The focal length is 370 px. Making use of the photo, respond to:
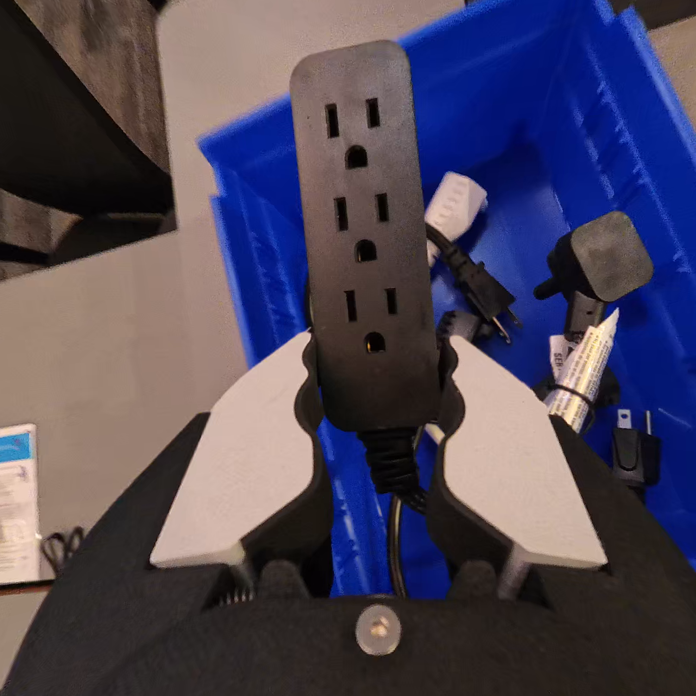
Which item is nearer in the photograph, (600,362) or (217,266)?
(600,362)

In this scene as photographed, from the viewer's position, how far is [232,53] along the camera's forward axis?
0.358 meters

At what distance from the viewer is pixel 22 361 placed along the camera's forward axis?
2.595ft

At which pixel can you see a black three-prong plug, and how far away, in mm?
[482,287], 232 mm

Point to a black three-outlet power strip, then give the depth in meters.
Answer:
(362, 223), 0.118 meters

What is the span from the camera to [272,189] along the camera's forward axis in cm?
25.7

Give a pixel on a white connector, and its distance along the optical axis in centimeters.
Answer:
(453, 205), 24.3 centimeters

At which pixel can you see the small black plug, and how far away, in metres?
(631, 450), 0.187 metres

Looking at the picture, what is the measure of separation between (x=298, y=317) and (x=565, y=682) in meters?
0.221

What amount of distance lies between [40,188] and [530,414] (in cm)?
121.4

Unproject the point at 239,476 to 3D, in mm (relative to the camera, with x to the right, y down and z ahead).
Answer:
(-21, 26, 75)

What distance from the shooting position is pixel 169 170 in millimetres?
1655

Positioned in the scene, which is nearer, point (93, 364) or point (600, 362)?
point (600, 362)

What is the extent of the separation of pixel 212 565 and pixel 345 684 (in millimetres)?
29

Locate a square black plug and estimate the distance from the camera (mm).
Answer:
[603,258], 138 mm

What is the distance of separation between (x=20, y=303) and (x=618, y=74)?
39.78 inches

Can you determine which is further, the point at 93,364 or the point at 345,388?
the point at 93,364

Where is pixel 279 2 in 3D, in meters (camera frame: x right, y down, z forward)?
(-0.056, -0.298, 0.351)

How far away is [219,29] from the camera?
36.6 centimetres

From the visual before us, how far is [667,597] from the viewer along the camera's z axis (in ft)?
0.161

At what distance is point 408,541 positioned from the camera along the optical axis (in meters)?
0.243

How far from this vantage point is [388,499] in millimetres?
251
